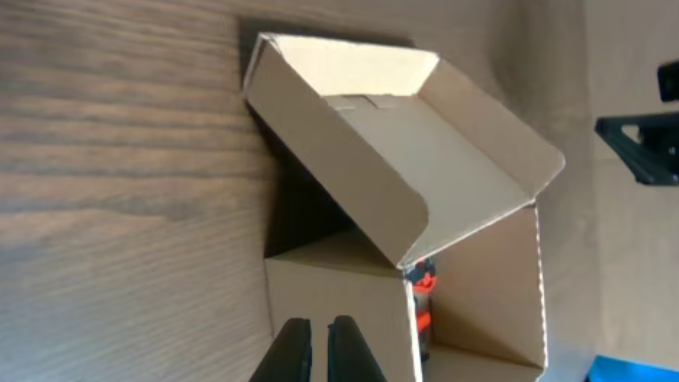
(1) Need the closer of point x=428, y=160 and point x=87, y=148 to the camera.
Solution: Between point x=428, y=160 and point x=87, y=148, the lens is nearest to point x=87, y=148.
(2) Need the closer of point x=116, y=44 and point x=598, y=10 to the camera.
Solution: Between point x=116, y=44 and point x=598, y=10, the lens is nearest to point x=116, y=44.
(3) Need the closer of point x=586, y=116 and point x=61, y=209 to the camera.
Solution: Between point x=586, y=116 and point x=61, y=209, the lens is nearest to point x=61, y=209.
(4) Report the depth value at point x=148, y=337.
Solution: Measured from the camera, point x=148, y=337 is 9.0 inches away.
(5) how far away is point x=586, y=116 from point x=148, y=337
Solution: The estimated distance from point x=586, y=116 to point x=148, y=337 is 36.7 inches.
